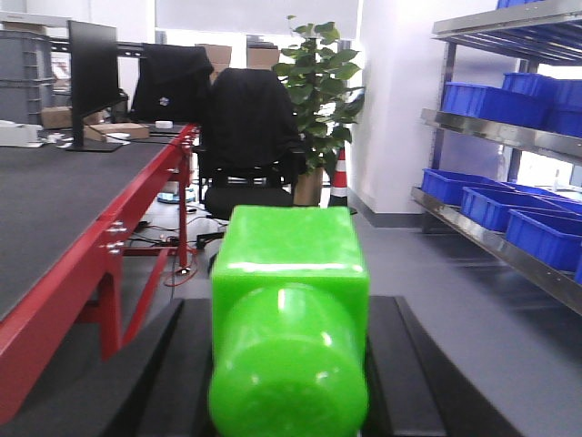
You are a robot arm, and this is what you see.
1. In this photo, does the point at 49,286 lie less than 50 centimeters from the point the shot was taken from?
no
